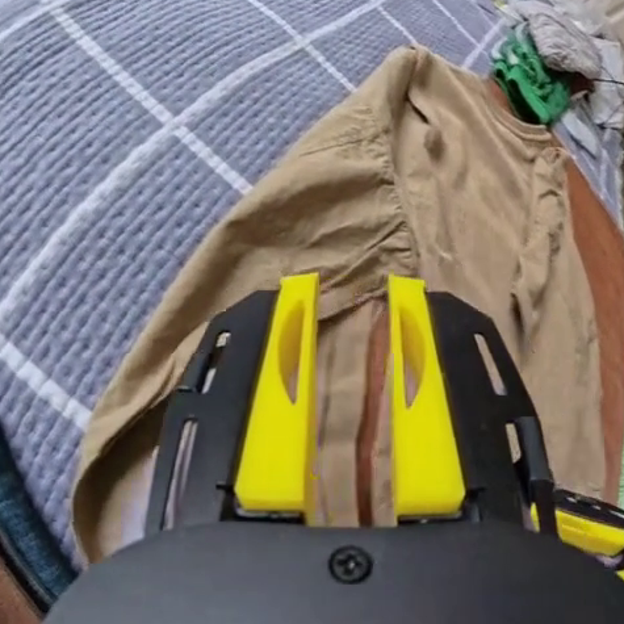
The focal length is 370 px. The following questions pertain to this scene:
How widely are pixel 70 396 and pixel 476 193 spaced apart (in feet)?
2.279

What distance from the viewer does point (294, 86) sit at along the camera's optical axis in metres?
0.484

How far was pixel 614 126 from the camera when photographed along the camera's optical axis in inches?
49.37

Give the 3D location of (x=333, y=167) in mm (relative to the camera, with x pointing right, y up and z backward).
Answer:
(23, 172, -422)

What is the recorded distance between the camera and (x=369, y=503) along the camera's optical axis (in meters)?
0.410

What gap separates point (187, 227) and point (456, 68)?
0.709m

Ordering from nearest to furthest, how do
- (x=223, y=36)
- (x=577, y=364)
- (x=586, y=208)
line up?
1. (x=223, y=36)
2. (x=577, y=364)
3. (x=586, y=208)

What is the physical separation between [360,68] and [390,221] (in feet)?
1.106

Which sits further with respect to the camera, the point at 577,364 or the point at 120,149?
the point at 577,364

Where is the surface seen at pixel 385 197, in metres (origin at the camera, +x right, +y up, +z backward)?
(0.093, 0.146, -0.454)

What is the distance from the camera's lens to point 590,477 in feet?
1.952

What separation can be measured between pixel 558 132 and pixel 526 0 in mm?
641

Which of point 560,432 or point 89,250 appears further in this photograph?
point 560,432

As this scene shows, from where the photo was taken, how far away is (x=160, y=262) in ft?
1.195

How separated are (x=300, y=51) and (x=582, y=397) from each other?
0.837 meters

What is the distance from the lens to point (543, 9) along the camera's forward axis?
3.047 feet

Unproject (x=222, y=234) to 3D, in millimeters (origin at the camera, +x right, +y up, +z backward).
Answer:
(-92, 77, -369)

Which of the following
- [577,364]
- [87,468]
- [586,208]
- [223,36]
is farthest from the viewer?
[586,208]

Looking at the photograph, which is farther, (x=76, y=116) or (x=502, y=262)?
(x=502, y=262)

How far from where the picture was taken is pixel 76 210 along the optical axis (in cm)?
33.2

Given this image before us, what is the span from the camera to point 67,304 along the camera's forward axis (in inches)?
12.53

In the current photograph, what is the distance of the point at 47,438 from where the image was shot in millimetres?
287

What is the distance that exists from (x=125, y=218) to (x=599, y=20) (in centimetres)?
213.6
